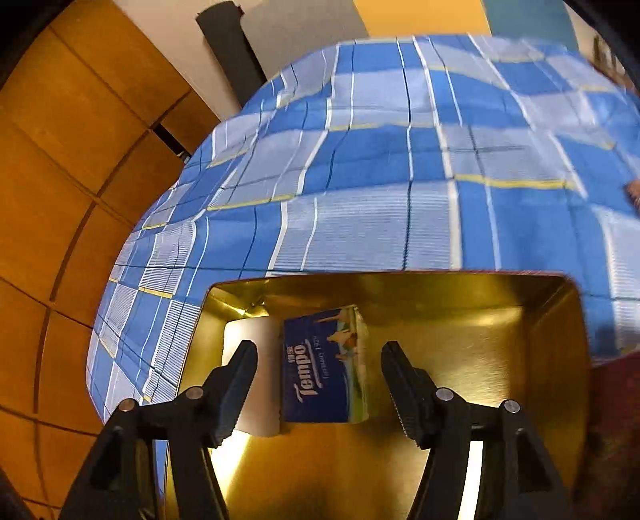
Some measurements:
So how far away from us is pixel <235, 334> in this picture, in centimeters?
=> Approximately 19.5 centimeters
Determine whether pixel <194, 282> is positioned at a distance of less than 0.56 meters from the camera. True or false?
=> True
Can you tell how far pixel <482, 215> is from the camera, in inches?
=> Approximately 6.6 inches
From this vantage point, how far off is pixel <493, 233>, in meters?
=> Approximately 0.157 meters
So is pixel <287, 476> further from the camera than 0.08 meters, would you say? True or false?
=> True
